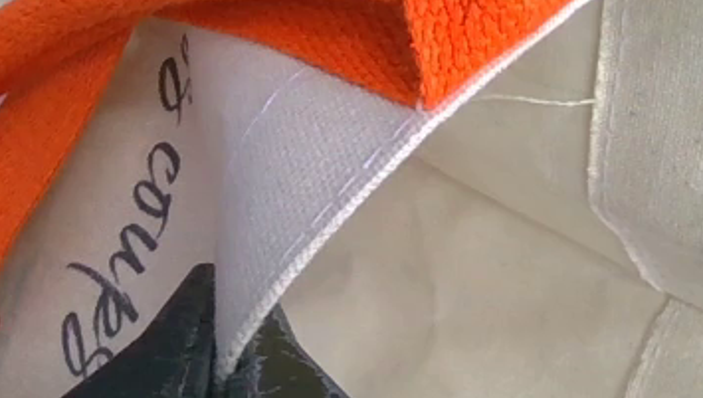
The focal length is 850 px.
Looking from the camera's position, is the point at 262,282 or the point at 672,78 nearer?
the point at 262,282

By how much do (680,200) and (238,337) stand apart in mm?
117

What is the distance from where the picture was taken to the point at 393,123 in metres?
0.107

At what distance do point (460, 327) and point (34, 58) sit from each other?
137 mm

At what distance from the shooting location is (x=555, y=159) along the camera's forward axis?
20.1 centimetres

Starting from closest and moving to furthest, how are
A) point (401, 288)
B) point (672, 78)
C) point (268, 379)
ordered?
point (268, 379)
point (672, 78)
point (401, 288)

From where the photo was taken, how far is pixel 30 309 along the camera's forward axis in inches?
6.28

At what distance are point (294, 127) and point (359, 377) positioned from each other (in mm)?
131

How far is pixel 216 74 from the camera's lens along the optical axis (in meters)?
0.128

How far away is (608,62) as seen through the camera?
0.591 ft

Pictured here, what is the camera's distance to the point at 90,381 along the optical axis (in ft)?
0.300

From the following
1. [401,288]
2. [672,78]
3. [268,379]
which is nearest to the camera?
[268,379]

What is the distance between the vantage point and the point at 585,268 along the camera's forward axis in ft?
0.698

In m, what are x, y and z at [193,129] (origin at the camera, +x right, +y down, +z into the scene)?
(-0.026, -0.011, 0.138)

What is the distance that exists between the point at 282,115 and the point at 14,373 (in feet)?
0.271

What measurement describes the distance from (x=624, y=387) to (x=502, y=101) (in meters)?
0.074

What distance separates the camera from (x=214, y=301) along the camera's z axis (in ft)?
0.392

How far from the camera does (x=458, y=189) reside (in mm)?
225

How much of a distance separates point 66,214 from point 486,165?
10.4 cm

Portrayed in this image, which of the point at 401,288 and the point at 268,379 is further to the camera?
the point at 401,288

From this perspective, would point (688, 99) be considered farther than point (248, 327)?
Yes

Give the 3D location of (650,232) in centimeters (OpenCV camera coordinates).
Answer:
(6.6, 0.7, 19.6)

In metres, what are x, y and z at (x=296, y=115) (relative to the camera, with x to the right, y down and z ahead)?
(-0.008, -0.011, 0.115)
